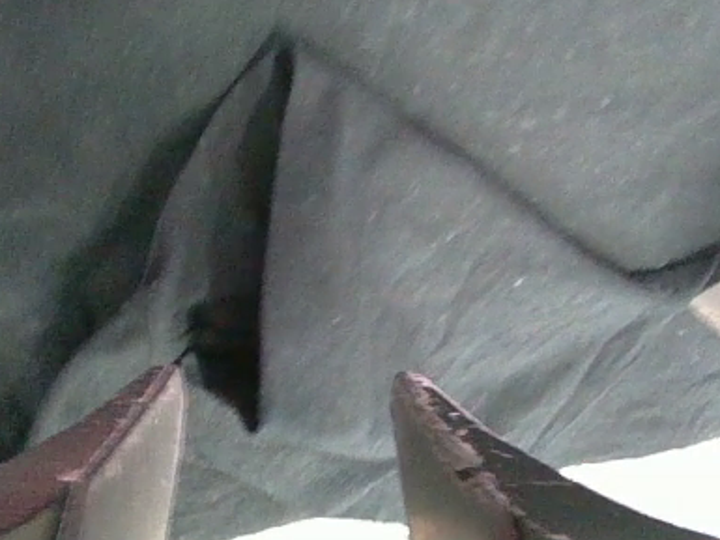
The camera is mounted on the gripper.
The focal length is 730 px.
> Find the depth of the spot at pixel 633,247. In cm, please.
about 28.0 cm
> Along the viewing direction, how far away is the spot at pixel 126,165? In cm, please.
about 15.0 cm
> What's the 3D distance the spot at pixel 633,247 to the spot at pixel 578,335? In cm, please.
about 3.8 cm
